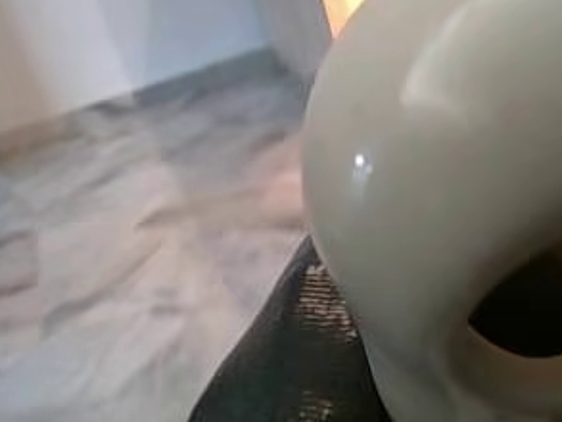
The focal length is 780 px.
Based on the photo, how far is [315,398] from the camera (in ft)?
0.202

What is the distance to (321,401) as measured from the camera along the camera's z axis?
6.1 centimetres

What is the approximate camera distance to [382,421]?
62mm

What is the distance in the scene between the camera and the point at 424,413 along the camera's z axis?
58mm

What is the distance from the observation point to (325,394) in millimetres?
62

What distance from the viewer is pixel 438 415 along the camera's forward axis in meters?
0.057

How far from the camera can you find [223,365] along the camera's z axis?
71mm

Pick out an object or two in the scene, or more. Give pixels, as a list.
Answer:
- broom handle [530,173]
